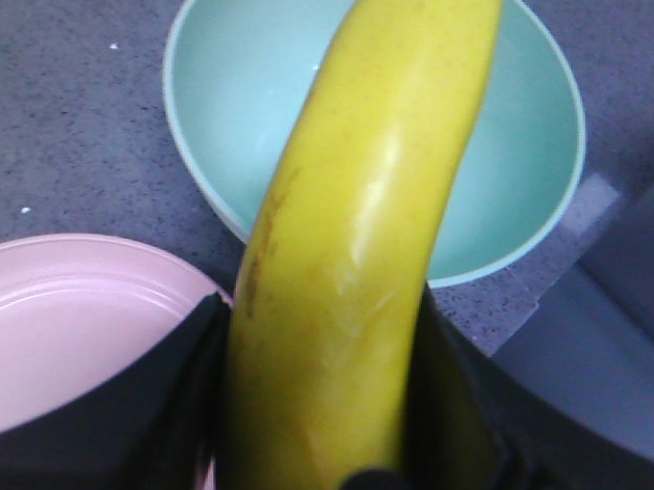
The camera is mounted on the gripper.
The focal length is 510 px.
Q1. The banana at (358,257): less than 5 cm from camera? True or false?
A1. false

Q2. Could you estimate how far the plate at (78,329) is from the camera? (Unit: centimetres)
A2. 25.6 cm

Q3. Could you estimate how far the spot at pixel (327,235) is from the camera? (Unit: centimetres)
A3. 9.3 cm

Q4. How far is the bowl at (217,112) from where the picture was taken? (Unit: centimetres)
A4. 26.8 cm

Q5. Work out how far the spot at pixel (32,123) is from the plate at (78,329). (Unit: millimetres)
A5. 127 mm

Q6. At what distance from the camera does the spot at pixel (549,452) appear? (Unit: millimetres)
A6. 68 mm

